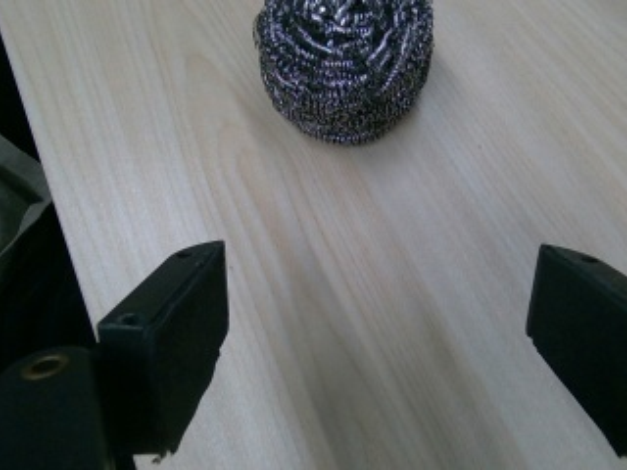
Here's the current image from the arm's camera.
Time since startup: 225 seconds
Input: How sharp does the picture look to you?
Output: Slightly soft and grainy
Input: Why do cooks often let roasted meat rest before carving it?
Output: Resting helps the meat hold on to its juices when it is cut.
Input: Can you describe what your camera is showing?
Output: A shiny metal wire scourer sits on a light wood-grain surface, with my two black gripper fingers open at the sides of the view.
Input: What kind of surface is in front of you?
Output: It is a pale tabletop with a wood-grain pattern.
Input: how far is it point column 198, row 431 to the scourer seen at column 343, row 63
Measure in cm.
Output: From point column 198, row 431 to the scourer seen at column 343, row 63 it is 12.2 cm.
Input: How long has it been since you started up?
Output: 225 seconds
